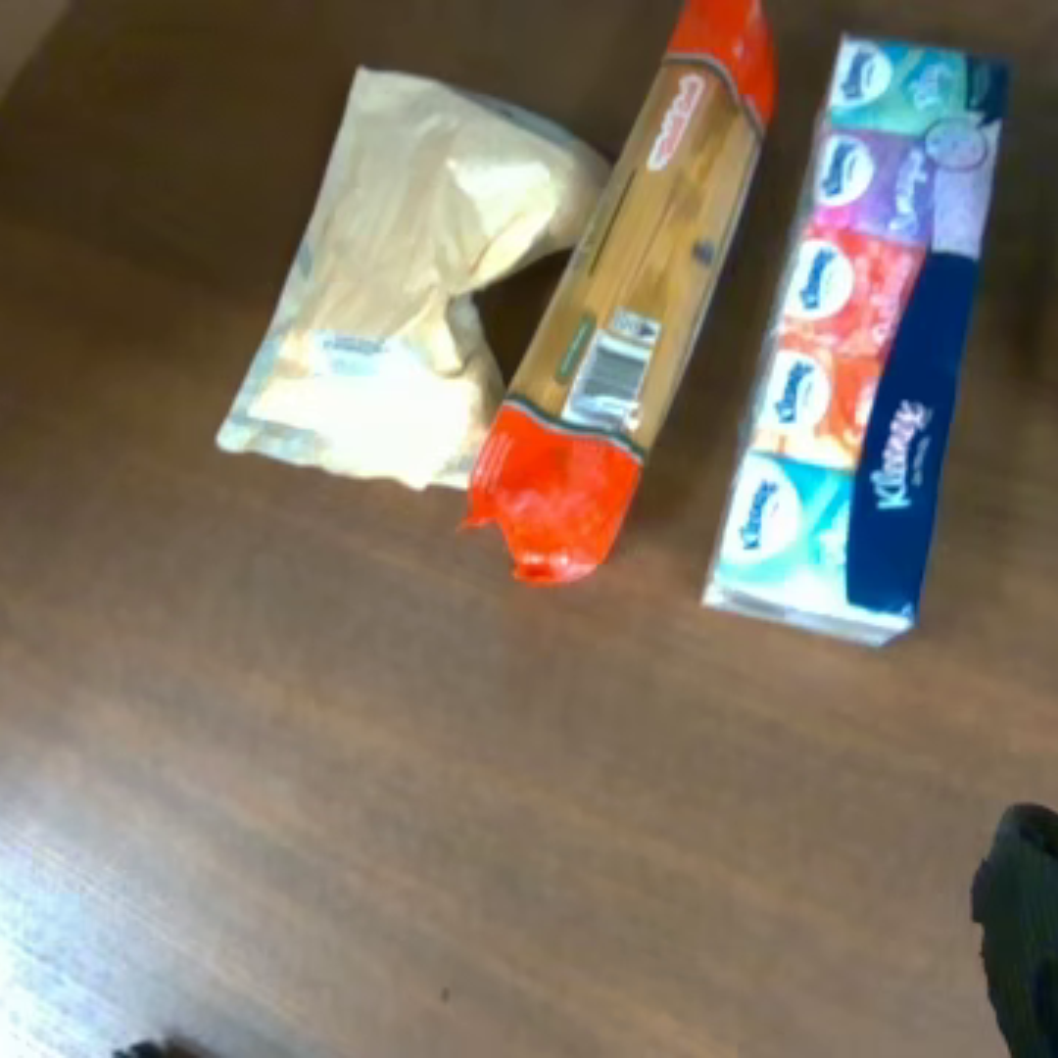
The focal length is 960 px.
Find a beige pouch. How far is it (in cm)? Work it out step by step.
Position in the image: (459, 189)
Edge pixels: (347, 473), (490, 100)
Size in the image = √((490 − 347)² + (473 − 100)²) = 399 px
True size ≈ 19.5 cm
Distance from the camera = focal length × true size / size in the image = 960 × 19.5 / 399 = 46.9 cm
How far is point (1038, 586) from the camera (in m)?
0.39
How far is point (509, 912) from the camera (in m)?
0.38
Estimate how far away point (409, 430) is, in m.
0.43
